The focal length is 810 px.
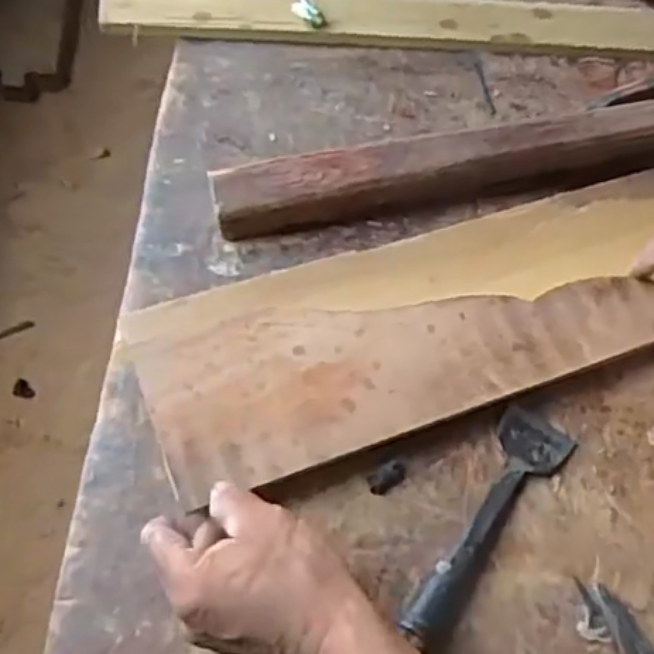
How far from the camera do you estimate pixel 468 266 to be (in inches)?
23.98

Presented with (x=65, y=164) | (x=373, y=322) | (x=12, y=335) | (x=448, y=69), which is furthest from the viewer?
(x=65, y=164)

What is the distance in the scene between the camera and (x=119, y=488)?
0.548m

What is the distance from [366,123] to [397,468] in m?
0.300

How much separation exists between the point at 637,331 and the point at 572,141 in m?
0.161

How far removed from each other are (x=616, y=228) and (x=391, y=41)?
10.23 inches

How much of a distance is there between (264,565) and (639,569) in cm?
27.3

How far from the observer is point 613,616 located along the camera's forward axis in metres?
0.519

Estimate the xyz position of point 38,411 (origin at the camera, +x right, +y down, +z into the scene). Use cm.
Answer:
(-46.0, 13.5, 129.7)

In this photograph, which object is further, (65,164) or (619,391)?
(65,164)

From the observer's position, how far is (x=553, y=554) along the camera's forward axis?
54.4 centimetres

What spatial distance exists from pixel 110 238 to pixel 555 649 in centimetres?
113.7

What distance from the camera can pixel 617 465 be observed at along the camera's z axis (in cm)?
57.4

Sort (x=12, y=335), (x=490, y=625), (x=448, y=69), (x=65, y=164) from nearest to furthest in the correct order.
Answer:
(x=490, y=625)
(x=448, y=69)
(x=12, y=335)
(x=65, y=164)

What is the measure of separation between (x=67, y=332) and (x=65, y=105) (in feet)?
1.482

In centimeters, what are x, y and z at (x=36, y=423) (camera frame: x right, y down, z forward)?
(-46.1, 15.2, 128.6)

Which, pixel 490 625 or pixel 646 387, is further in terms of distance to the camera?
pixel 646 387

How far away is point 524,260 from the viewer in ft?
2.023

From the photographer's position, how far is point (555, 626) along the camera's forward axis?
20.64 inches

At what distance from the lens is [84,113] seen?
4.954ft

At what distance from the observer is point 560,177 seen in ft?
2.180

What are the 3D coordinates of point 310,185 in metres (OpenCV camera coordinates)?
(-0.013, -0.107, 0.611)
